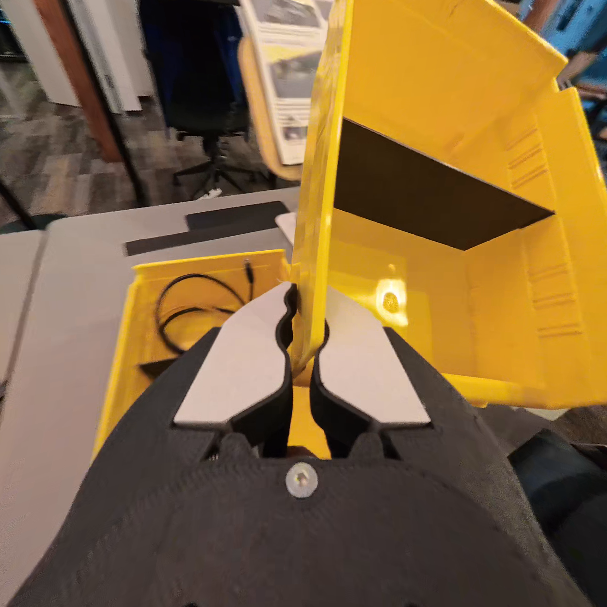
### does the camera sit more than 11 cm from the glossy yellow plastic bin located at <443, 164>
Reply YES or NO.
YES

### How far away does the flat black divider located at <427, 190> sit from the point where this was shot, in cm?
Approx. 19.5 cm

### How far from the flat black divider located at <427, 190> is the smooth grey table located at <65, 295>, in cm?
Approx. 56.2 cm

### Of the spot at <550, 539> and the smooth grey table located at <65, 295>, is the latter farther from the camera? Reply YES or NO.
YES

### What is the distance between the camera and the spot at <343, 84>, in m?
Approx. 0.121 m

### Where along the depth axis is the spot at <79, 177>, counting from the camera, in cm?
Approx. 201.0 cm

